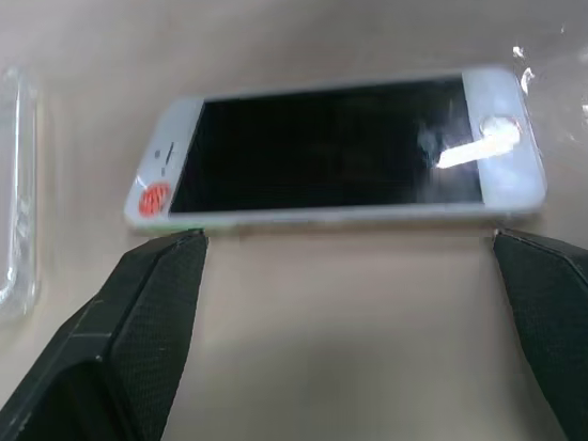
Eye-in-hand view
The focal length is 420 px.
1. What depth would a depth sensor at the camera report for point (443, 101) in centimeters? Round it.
12
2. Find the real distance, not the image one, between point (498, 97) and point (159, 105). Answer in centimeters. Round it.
12
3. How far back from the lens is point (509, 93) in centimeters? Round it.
12
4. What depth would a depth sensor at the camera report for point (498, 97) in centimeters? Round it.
12
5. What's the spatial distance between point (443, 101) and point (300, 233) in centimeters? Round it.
6
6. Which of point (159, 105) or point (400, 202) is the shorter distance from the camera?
point (400, 202)
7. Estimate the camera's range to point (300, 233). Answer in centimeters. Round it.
11
